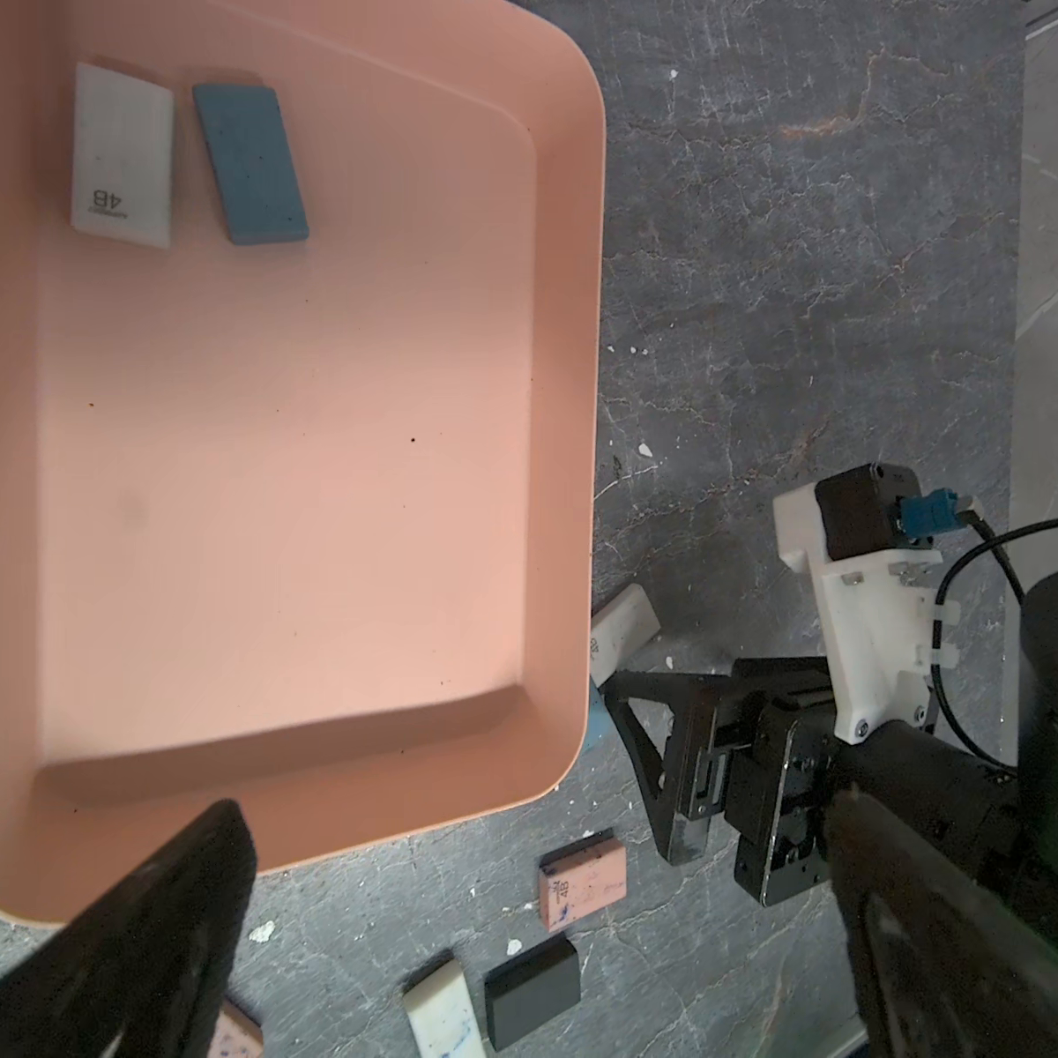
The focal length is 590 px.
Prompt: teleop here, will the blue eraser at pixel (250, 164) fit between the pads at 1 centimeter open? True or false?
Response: false

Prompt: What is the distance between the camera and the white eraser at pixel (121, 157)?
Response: 17.9 centimeters

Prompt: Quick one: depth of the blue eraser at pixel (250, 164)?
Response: 19.3 centimeters

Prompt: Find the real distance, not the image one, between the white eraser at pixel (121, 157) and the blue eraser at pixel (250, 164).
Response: 3.6 centimeters

